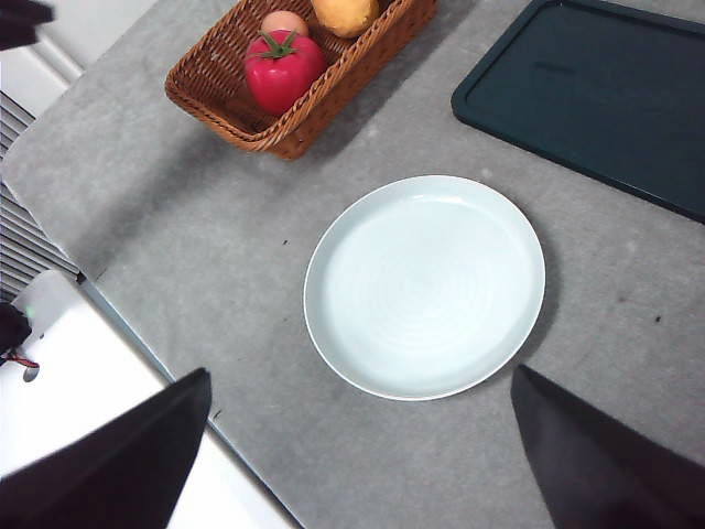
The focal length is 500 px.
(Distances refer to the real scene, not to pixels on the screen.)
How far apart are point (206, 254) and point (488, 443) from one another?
1.021 ft

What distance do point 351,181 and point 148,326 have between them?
0.772 feet

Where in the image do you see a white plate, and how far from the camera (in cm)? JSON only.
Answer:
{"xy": [424, 287], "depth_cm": 38.8}

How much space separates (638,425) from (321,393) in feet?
0.703

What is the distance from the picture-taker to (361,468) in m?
0.347

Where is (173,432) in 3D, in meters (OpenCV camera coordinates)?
(-0.038, 0.035, 0.102)

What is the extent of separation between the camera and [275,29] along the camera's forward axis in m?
0.526

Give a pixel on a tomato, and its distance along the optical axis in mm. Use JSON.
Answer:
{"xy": [282, 68], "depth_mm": 465}

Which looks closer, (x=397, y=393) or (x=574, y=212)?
(x=397, y=393)

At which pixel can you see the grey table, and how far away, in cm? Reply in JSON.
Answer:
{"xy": [197, 209], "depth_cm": 51.8}

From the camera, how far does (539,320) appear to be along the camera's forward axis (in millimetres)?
352

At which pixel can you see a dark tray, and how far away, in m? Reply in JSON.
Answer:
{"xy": [600, 95], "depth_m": 0.411}

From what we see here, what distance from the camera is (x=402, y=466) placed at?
1.111ft

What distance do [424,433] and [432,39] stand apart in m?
0.387

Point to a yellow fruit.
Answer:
[343, 12]

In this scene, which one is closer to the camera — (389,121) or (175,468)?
(175,468)

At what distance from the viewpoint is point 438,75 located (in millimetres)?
486

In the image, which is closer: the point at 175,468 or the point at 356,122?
the point at 175,468

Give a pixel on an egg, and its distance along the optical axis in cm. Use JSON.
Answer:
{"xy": [284, 22], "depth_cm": 52.7}

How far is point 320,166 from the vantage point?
1.598 ft

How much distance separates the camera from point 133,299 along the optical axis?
490 millimetres

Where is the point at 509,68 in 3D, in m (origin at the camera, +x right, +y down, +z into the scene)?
(0.135, -0.178, 0.456)

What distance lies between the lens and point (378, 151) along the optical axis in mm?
470
